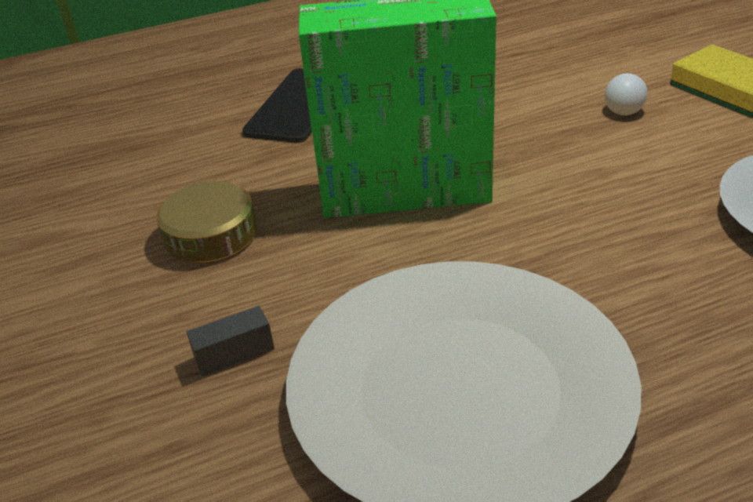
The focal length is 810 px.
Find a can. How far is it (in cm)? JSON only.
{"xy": [206, 221], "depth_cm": 69.8}
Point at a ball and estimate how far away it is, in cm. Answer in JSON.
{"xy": [626, 94], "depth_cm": 82.8}
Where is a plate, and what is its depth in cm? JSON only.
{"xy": [463, 387], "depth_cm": 57.0}
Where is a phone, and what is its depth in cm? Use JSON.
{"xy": [283, 113], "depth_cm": 89.6}
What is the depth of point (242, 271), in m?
0.70
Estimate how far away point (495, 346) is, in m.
0.60
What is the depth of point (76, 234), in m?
0.76
